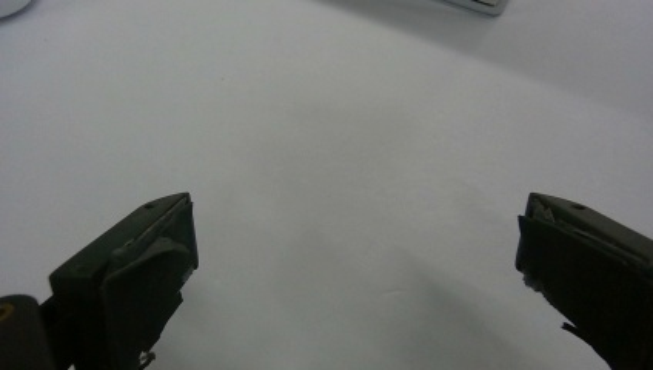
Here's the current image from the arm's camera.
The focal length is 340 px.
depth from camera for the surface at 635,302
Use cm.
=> Somewhere near 6.0 cm.
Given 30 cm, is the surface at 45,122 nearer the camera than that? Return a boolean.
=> true
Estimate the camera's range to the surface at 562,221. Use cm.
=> I'd estimate 7.7 cm.
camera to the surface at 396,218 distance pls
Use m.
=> I'd say 0.139 m.
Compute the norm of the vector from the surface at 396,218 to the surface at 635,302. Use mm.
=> Best guess: 83 mm.
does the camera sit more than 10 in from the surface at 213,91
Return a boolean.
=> false
